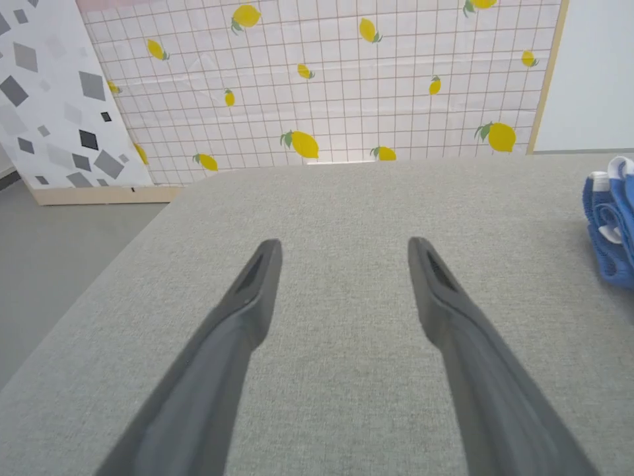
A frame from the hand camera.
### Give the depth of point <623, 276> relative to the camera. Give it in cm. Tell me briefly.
From the lens, point <623, 276> is about 23 cm away.

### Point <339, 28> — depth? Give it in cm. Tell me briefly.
Looking through the camera, point <339, 28> is about 81 cm away.

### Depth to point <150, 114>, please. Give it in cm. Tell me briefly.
Point <150, 114> appears at a camera distance of 102 cm.

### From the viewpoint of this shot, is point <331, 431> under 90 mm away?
no

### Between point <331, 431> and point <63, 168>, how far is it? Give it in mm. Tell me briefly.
Between point <63, 168> and point <331, 431>, the distance is 1430 mm.

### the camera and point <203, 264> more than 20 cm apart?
yes

